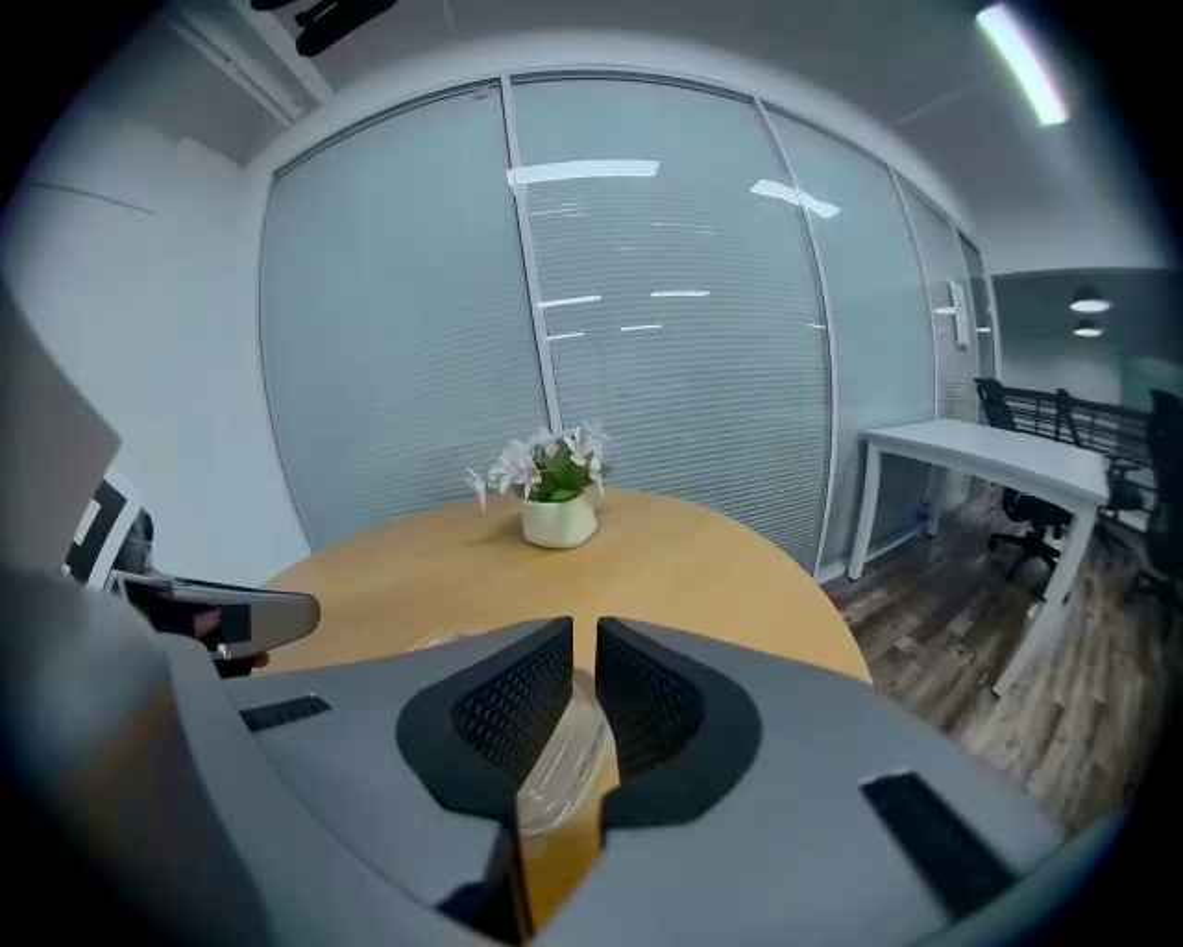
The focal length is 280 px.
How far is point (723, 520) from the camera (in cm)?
44.6
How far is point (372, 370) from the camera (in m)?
0.71
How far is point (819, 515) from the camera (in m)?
1.02
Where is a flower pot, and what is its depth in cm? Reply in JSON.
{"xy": [564, 524], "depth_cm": 42.4}
